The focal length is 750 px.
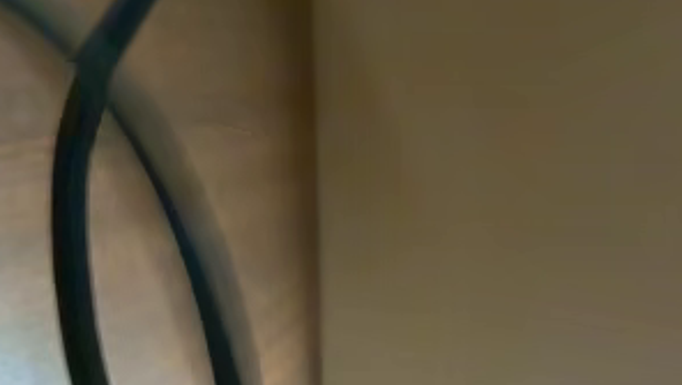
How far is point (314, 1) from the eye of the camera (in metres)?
0.886

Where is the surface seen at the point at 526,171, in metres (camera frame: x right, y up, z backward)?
(0.199, 0.021, -0.843)

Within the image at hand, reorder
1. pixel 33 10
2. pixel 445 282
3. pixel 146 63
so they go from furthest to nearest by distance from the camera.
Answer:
pixel 445 282, pixel 146 63, pixel 33 10

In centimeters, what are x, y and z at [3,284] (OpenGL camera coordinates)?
(-20.3, -5.5, -43.0)

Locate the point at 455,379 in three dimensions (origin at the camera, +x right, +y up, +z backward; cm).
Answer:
(13.5, -22.4, -89.7)

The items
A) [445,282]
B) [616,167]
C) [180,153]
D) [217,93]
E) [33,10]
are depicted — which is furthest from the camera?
[445,282]

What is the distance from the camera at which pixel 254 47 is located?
2.438 ft

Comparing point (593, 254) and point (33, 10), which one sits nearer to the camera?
point (33, 10)

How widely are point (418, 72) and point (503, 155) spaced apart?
0.133 metres

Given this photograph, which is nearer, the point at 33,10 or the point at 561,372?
the point at 33,10

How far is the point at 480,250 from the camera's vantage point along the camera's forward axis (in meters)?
0.869

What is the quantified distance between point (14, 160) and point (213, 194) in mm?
249

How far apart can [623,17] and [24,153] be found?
23.87 inches

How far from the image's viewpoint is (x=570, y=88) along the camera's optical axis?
0.818 m

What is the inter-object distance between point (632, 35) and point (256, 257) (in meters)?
0.437

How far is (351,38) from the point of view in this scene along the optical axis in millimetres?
888

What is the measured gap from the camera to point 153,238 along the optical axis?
0.580 metres

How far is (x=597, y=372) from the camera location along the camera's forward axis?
2.759ft

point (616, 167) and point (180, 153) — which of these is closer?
point (180, 153)

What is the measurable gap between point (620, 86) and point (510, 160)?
0.428 ft

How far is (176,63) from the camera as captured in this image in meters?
0.610

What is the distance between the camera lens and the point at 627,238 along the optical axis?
816 millimetres
